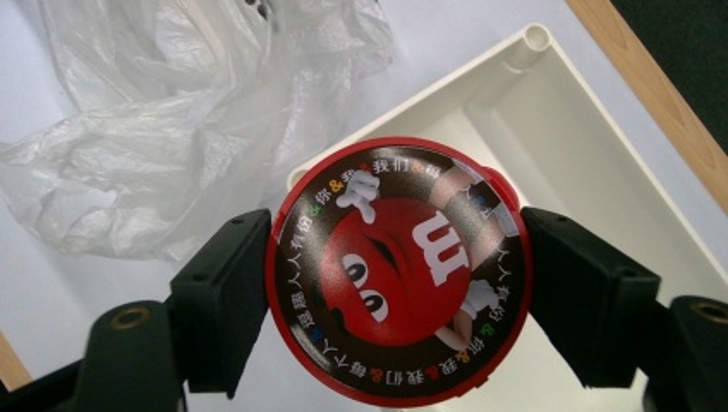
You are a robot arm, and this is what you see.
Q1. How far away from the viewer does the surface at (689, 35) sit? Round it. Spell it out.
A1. one hundred seventeen centimetres

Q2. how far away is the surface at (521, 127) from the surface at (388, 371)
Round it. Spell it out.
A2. twenty-six centimetres

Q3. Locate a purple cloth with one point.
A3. can't see any purple cloth

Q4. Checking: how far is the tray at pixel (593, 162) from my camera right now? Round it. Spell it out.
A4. twenty-six centimetres

